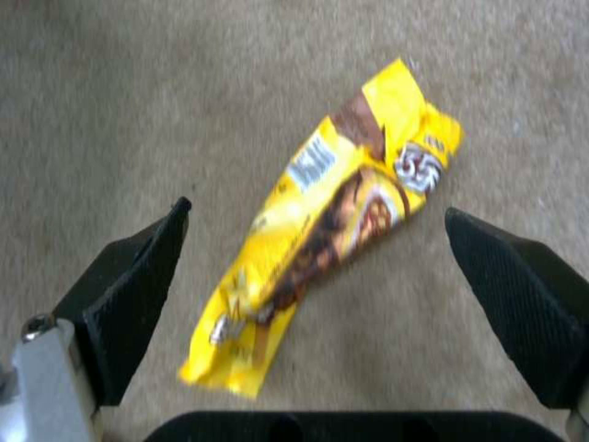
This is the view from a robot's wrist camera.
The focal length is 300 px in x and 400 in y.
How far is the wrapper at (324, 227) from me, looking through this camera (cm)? 18.9
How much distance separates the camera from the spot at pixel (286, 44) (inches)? 8.9
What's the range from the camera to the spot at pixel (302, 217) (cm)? 19.0
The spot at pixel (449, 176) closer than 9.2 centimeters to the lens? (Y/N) N
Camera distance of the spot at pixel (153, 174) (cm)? 23.8
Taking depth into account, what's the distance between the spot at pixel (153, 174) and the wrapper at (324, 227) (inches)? 5.7
